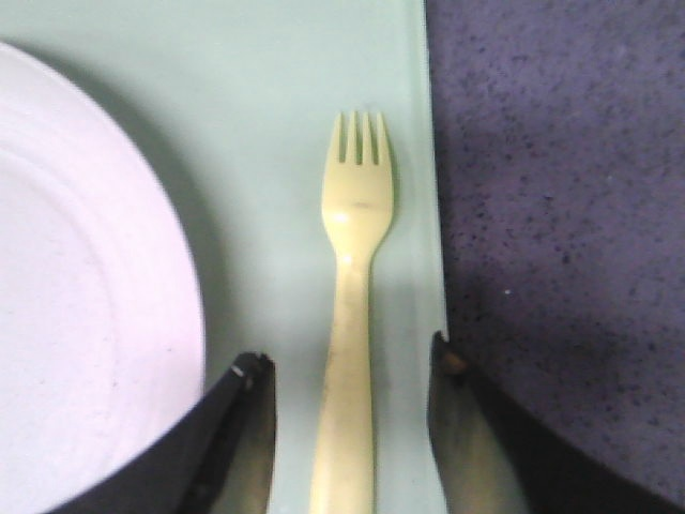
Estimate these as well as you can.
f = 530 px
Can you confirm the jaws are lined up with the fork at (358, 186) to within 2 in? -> yes
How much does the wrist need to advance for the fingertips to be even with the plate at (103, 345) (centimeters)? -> ~6.4 cm
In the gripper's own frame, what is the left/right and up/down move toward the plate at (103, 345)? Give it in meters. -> 0.087 m left and 0.028 m down
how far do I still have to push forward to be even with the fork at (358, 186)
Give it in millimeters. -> ~86 mm
